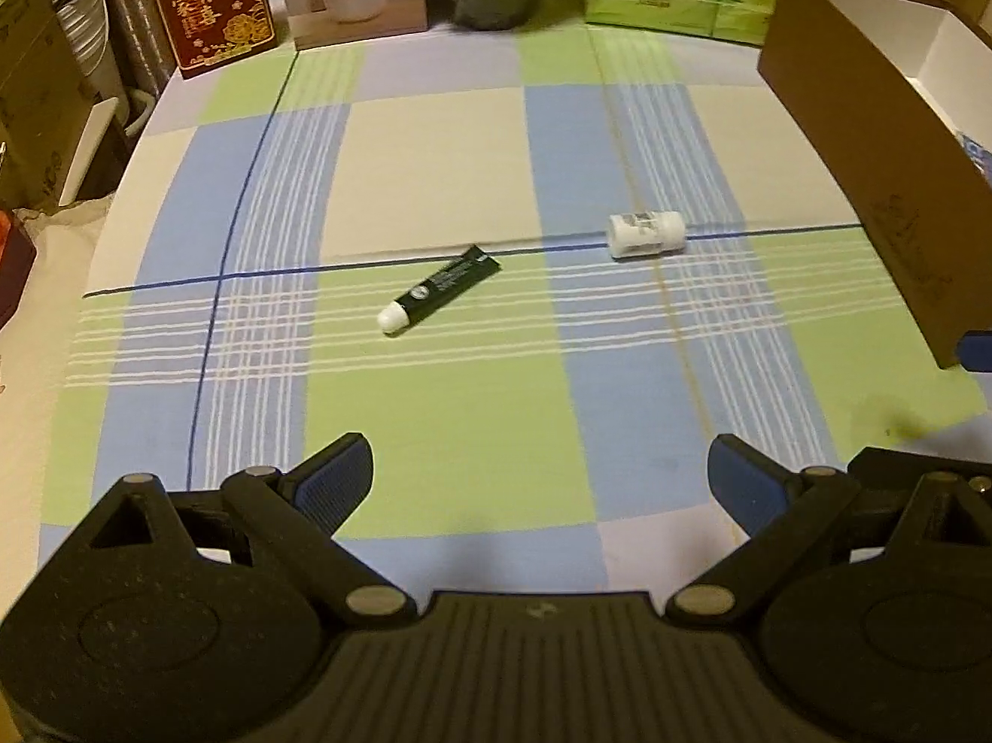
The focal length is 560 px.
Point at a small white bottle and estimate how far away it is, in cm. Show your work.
Pixel: (634, 234)
Edges: (606, 238), (685, 228)
Span in pixels = sqrt((685 - 606)**2 + (238 - 228)**2) = 80 px
Real span ~ 5.2 cm
Depth = focal length * real span / span in pixels = 560 * 5.2 / 80 = 36.4 cm
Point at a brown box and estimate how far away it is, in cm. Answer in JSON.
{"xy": [876, 71], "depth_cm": 33.2}
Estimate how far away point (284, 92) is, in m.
0.442
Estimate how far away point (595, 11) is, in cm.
50.2
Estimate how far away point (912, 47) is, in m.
0.484
